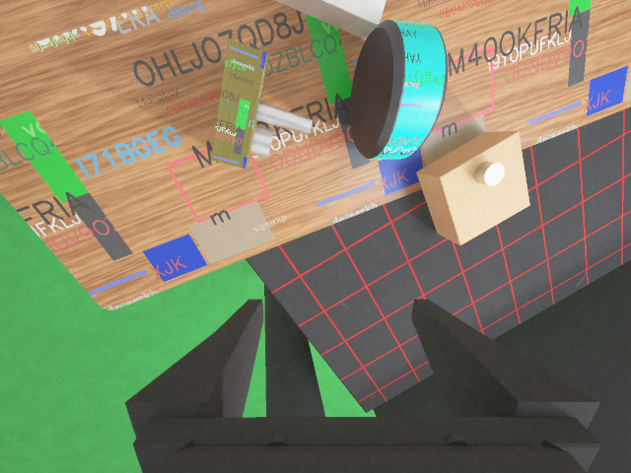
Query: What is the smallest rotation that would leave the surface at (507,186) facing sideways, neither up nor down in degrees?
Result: 90
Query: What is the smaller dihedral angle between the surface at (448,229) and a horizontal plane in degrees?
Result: 90
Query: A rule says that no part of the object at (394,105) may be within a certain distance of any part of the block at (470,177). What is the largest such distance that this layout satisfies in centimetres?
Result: 4.4
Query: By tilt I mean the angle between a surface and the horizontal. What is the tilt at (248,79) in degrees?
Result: 0
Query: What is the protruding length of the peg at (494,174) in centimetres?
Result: 1.2
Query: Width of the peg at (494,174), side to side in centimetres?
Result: 1.9
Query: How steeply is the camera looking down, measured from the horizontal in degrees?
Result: 66
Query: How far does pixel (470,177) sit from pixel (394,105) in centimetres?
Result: 12.3
